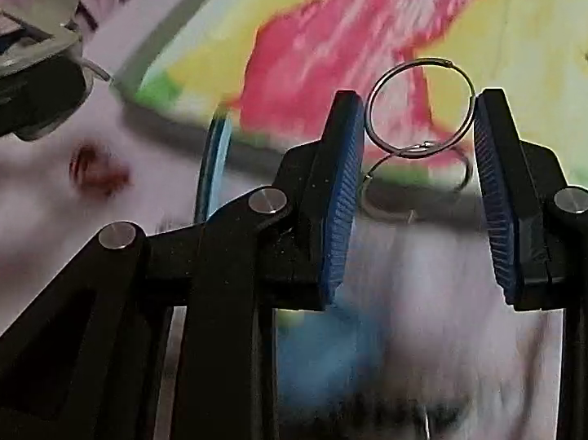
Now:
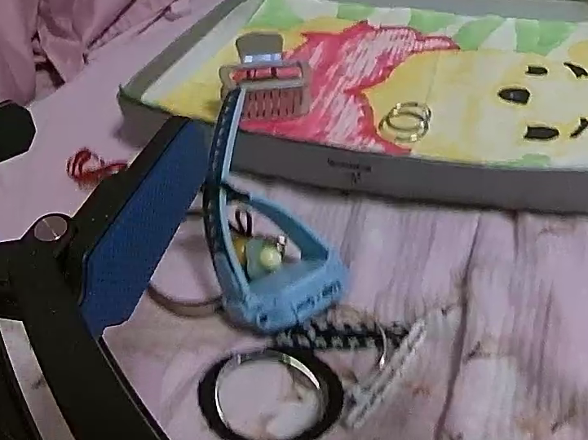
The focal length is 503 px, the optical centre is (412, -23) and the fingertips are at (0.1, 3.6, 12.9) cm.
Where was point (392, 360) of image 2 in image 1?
out of view
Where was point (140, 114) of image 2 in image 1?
[131, 106]
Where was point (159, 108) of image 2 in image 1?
[156, 94]
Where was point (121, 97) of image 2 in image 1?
[113, 83]
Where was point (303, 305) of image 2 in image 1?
[329, 385]
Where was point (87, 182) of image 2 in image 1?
[92, 194]
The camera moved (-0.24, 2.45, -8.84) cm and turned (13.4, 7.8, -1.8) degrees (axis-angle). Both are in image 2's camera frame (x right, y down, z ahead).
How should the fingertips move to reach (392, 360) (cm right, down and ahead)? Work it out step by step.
In image 1: out of view, so can't triangulate
Depth: about 15.9 cm
Right of the camera: about -0.8 cm
Down from the camera: about 15.4 cm
Offset = (right, down, depth) - fingertips = (-0.8, 15.4, 15.9) - (0.1, 3.6, 12.9) = (-0.9, 11.8, 3.0) cm
Between the fingers? no
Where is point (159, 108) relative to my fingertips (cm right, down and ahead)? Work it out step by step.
In image 1: (156, 94)
Lens distortion: noticeable, but triangulation still works here
With the camera's turn undone = (156, 94) rotated by (-13.4, -7.8, 1.8) degrees = (27, 234)
Disparity in x = 27 - 159 = -132 px
Pixels from centre = 27 - 412 = -385 px
Depth = (focal length * move right - pixels from centre * move ahead) / disparity = (503 * (-0.24) - (-385) * (-8.84)) / (-132) = (-120.72 - 3403.4) / (-132) = -3524.12 / (-132) = 26.7 cm
Right of the camera: about -15.2 cm
Down from the camera: about 7.9 cm
Offset = (right, down, depth) - fingertips = (-15.2, 7.9, 26.7) - (0.1, 3.6, 12.9) = (-15.3, 4.3, 13.8) cm
Between the fingers? no
